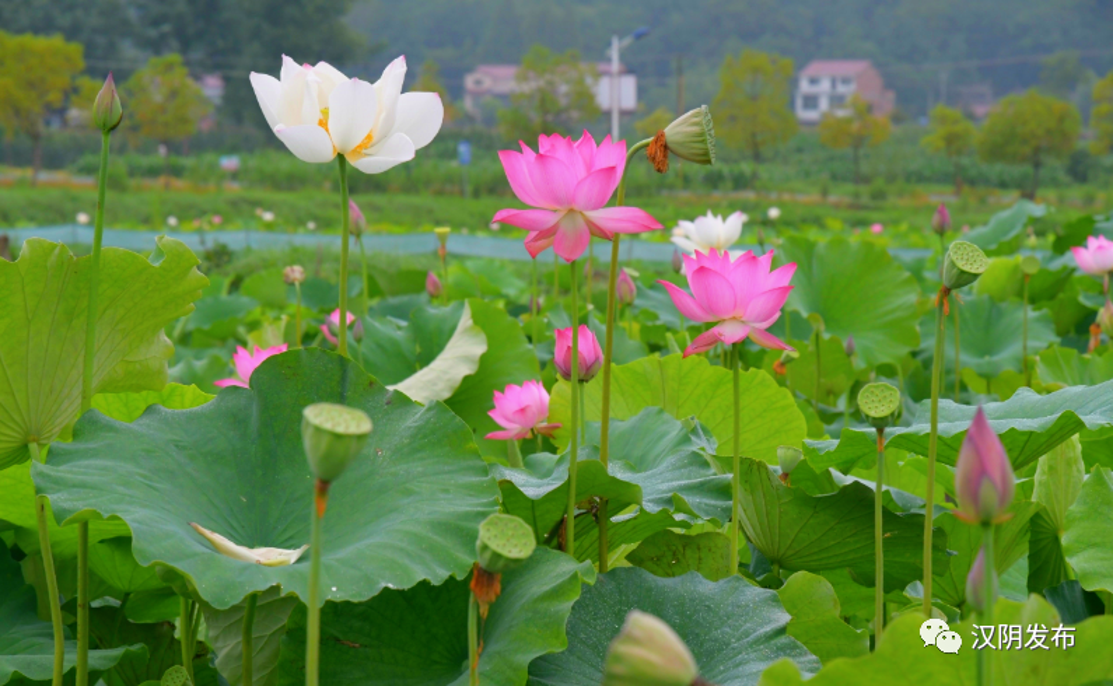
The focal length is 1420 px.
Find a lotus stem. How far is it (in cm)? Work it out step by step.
Location: (933, 447)
Endpoints: (927, 615), (944, 287)
Apparent span = sqrt((944 - 927)**2 + (615 - 287)**2) = 328 px
Actual span ~ 38.5 cm
Depth = focal length * actual span / apparent span = 1420 * 38.5 / 328 = 166.7 cm
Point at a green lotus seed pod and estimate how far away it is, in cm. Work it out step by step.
Location: (332, 437)
Endpoints: (319, 478), (343, 405)
Apparent span = sqrt((343 - 319)**2 + (478 - 405)**2) = 77 px
Actual span ~ 6.8 cm
Depth = focal length * actual span / apparent span = 1420 * 6.8 / 77 = 125.4 cm
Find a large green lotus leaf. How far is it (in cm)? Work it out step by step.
Location: (272, 483)
Endpoints: (32, 471), (494, 496)
Apparent span = sqrt((494 - 32)**2 + (496 - 471)**2) = 463 px
Actual span ~ 55.7 cm
Depth = focal length * actual span / apparent span = 1420 * 55.7 / 463 = 170.8 cm
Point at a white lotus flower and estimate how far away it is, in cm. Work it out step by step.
Location: (347, 115)
Endpoints: (255, 95), (440, 129)
Apparent span = sqrt((440 - 255)**2 + (129 - 95)**2) = 188 px
Actual span ~ 25.1 cm
Depth = focal length * actual span / apparent span = 1420 * 25.1 / 188 = 189.6 cm
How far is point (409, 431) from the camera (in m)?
1.761
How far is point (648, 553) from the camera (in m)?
1.876
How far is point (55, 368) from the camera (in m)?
1.806
